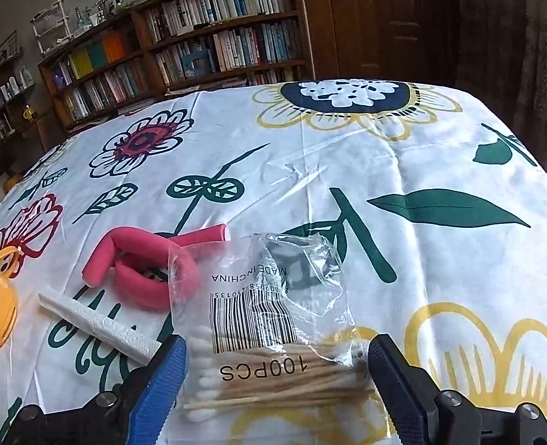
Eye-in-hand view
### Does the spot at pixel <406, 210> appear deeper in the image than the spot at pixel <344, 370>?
yes

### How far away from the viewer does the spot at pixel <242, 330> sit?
0.108 meters

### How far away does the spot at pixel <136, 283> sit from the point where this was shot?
0.150 meters

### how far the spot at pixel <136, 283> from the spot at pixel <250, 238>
0.069 meters

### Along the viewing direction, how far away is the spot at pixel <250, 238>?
0.148 meters

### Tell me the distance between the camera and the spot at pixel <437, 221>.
0.160 meters

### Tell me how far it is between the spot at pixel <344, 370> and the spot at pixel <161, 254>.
0.106 meters

